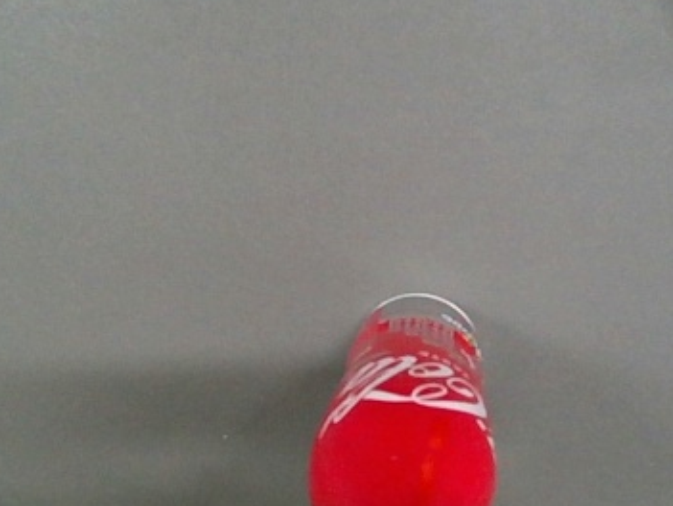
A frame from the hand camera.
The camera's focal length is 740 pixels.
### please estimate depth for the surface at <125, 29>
The depth is 29.8 centimetres.

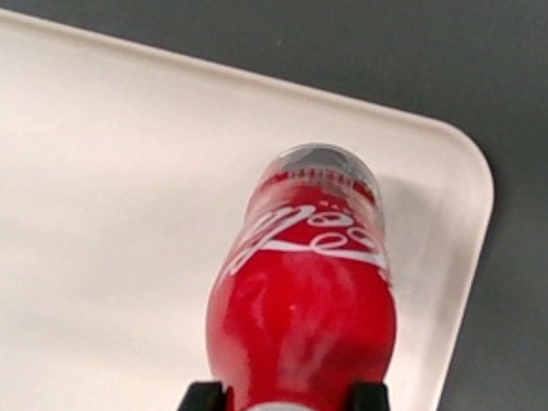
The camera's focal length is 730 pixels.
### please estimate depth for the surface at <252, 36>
The depth is 35.3 centimetres.

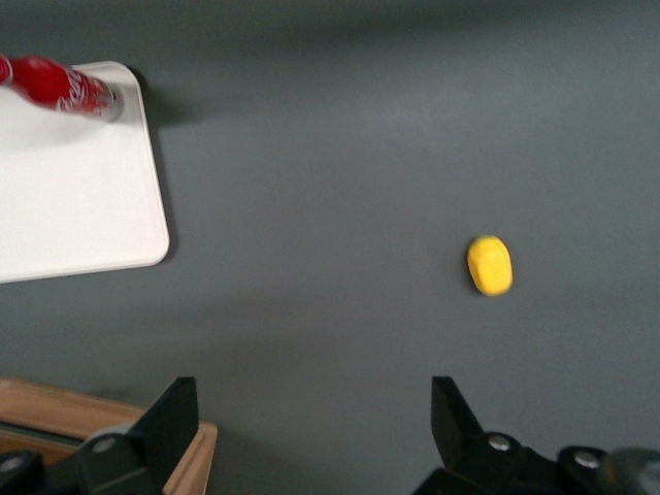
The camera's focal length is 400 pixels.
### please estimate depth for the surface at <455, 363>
The depth is 59.1 centimetres.

